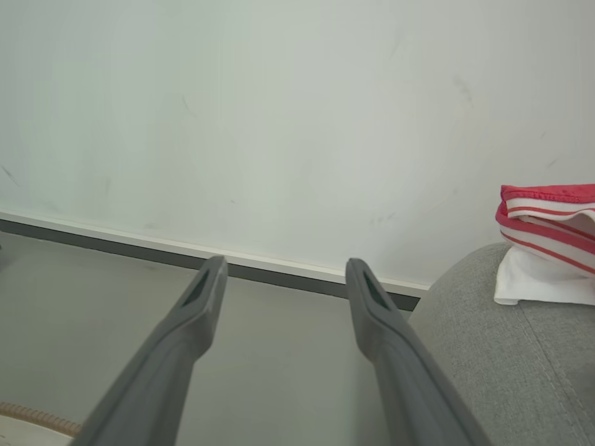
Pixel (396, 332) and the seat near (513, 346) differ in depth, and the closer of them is pixel (396, 332).
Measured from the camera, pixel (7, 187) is 0.695 m away.
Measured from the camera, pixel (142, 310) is 0.590 m away.
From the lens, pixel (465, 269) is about 0.304 m away.
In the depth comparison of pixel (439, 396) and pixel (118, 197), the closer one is pixel (439, 396).
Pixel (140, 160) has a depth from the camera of 0.589 m.
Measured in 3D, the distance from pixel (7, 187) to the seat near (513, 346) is 0.997 m.
